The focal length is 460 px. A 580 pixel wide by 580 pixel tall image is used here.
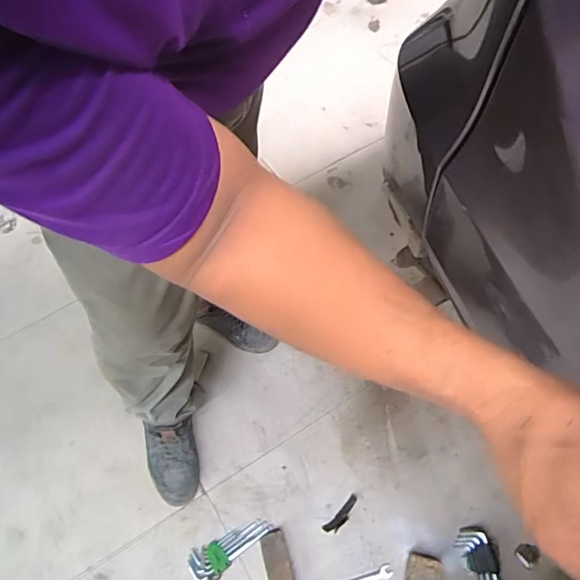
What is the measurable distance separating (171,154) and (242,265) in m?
0.08

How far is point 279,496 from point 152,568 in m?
0.28

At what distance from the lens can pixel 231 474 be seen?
935 mm

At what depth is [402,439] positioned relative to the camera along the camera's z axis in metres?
0.96

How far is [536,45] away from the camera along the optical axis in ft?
1.09

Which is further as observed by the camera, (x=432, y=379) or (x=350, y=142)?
(x=350, y=142)

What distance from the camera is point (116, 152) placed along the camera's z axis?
21.6 cm

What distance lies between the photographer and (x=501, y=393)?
0.26 m

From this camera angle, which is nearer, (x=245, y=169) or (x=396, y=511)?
(x=245, y=169)

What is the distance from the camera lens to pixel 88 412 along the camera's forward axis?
995 mm

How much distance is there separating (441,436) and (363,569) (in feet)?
1.00

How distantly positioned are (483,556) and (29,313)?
3.746 ft

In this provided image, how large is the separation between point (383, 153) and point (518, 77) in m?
1.13

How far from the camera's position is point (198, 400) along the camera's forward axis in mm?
923

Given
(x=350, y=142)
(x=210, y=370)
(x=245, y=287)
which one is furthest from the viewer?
(x=350, y=142)

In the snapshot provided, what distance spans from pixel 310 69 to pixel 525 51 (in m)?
1.30

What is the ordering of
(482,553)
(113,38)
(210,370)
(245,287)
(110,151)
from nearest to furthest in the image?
(113,38), (110,151), (245,287), (482,553), (210,370)

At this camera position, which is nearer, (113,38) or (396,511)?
(113,38)

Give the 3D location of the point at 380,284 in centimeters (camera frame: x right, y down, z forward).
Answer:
(5.4, -0.3, 27.9)

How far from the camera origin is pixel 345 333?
277 mm

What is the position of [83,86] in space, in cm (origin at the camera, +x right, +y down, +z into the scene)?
(-8.8, -8.6, 19.2)

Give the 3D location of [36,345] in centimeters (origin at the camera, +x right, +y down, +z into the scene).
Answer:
(-60.7, 13.4, 105.1)

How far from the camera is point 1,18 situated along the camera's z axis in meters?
0.15
